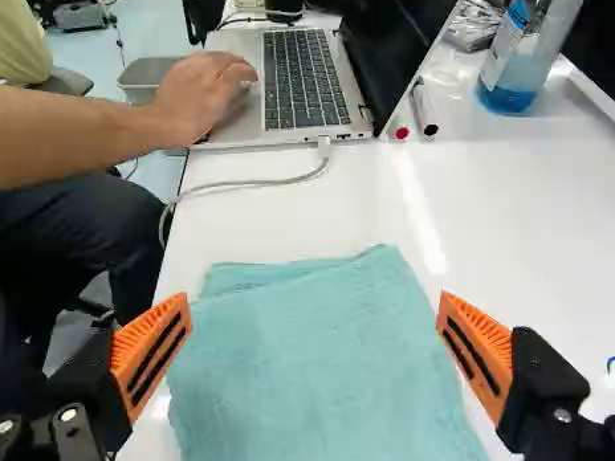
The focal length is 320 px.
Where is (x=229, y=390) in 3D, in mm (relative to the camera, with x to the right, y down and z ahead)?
(-49, 100, 198)

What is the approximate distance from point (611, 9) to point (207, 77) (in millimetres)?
449

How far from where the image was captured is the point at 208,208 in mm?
313

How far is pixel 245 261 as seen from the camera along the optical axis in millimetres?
275

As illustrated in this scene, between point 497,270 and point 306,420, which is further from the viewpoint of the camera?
point 497,270

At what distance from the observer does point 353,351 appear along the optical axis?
0.712 feet

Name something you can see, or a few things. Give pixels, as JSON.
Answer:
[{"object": "white cable", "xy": [257, 184]}]

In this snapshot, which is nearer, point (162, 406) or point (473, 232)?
point (162, 406)

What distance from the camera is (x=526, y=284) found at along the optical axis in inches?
10.27

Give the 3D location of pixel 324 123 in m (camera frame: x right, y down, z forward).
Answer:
(0.019, -0.128, 0.381)

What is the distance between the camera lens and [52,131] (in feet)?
0.902

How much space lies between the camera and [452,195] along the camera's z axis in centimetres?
32.2

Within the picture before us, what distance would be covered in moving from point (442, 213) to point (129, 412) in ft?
0.940

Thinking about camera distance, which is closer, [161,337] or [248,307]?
[161,337]

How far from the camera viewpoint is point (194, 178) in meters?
0.340

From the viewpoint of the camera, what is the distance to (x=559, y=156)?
1.177 ft

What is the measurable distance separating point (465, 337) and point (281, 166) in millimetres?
257

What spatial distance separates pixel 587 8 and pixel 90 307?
1.234m
